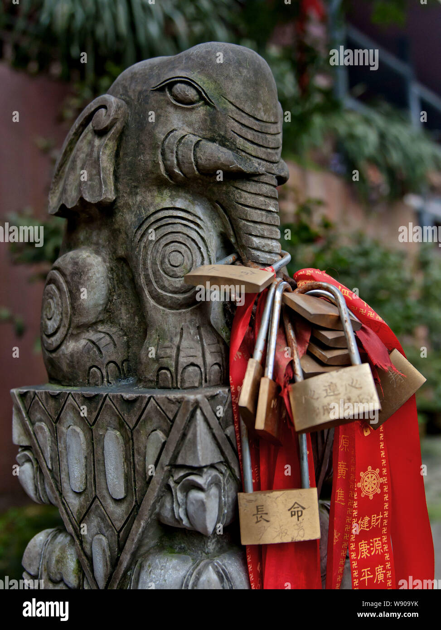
Does the stone elephant statue fit in 0.08m of space side to side? Yes or no?
=> No.
Is the red ribbon with gold print at (377, 481) more than 0.03m in width? Yes or no?
=> Yes.
How long is the stone elephant statue in reality? Measure in meters.
=> 0.255m.
Check whether the width of the carved lotus base is under 0.4m. Yes or no?
=> Yes.
If you measured the longest edge of the engraved padlock at (268, 385) and of the padlock shackle at (297, 380), which would be greater?
=> The padlock shackle.
Looking at this photo, what's the depth of the carved lotus base? Measure in meters.
=> 0.561m.
